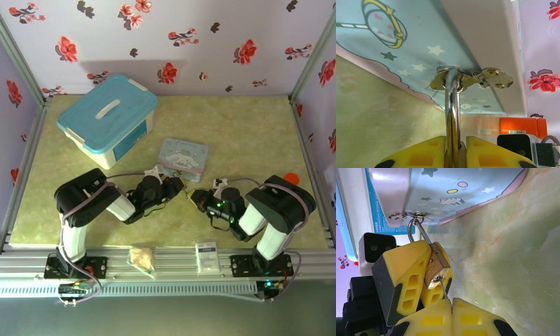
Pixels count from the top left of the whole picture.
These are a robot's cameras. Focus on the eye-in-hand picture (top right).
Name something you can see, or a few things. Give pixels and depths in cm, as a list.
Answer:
- little metal hasp (457, 78): 7.3 cm

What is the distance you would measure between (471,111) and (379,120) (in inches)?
3.38

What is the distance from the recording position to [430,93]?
0.359 feet

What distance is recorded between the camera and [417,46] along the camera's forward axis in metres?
0.06

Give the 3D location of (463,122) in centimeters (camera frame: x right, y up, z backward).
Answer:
(2.0, -4.9, -20.0)

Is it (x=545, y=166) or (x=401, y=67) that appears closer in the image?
(x=401, y=67)

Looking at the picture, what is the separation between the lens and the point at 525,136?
0.17 metres

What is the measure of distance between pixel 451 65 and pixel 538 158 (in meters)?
0.16

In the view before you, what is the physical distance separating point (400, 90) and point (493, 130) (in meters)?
0.29

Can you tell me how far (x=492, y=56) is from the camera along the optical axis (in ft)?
0.20

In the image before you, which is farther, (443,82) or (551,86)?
(551,86)

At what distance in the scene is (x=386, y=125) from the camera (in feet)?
0.32

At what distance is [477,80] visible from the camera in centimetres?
7.7

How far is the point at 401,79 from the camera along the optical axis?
0.299ft

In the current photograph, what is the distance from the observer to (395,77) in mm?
91

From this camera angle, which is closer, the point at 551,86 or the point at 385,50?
the point at 385,50

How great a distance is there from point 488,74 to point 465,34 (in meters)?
0.03

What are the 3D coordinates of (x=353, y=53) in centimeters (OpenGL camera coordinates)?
(-4.2, 1.4, -7.1)
